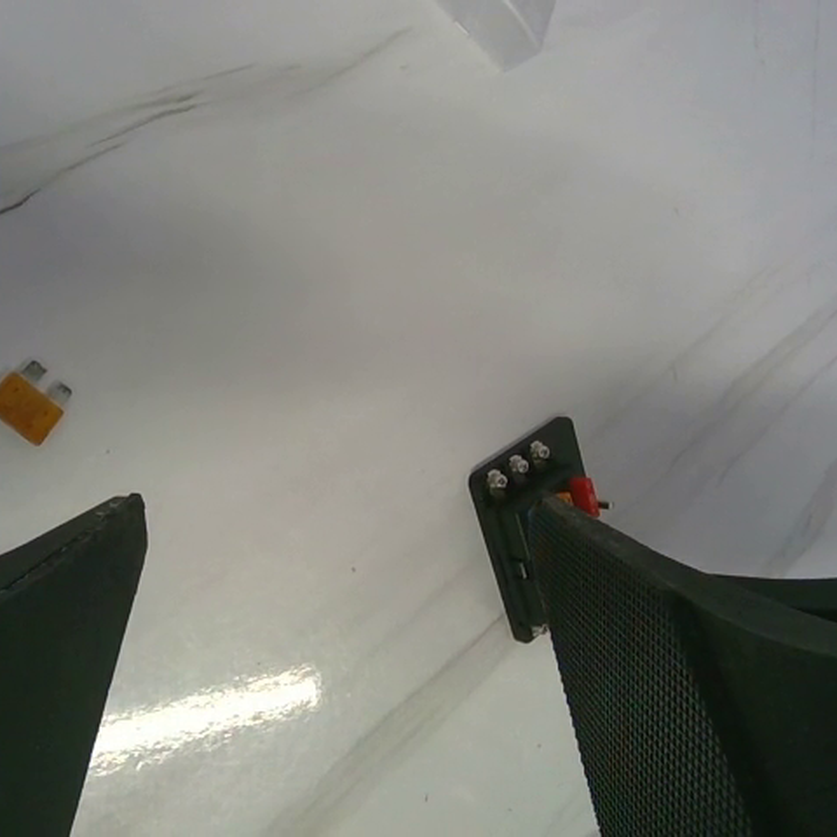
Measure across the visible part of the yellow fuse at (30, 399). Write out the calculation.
True size: about 1.9 cm
Endpoints: (3, 378), (58, 421)
Size in pixels = sqrt((58 - 3)^2 + (421 - 378)^2) = 70 px
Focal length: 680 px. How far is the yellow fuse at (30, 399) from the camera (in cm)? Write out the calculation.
Depth = focal length * true size / size in pixels = 680 * 1.9 / 70 = 18.5 cm
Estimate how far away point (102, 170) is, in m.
0.204
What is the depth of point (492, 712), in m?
0.302
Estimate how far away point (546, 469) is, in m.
0.300
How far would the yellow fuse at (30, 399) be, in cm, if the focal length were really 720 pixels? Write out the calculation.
Depth = focal length * true size / size in pixels = 720 * 1.9 / 70 = 19.5 cm
